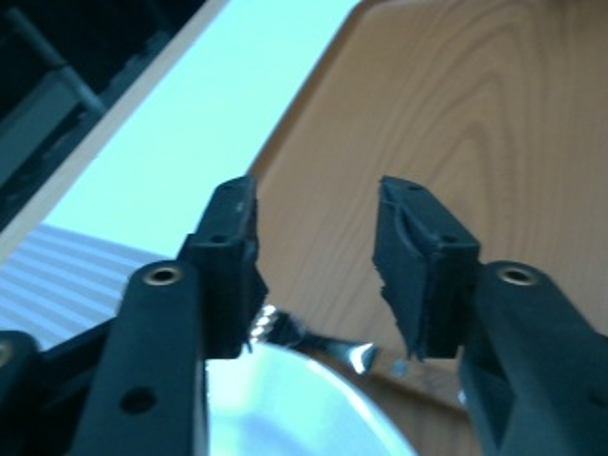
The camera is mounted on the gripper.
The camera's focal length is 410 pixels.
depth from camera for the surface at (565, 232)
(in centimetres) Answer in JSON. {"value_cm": 19.8}
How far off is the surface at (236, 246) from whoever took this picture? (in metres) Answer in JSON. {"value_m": 0.080}
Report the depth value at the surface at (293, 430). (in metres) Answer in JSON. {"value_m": 0.162}
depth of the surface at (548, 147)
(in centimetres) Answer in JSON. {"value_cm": 23.0}
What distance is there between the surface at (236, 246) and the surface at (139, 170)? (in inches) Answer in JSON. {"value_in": 13.4}
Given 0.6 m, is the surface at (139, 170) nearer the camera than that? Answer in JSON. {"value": true}
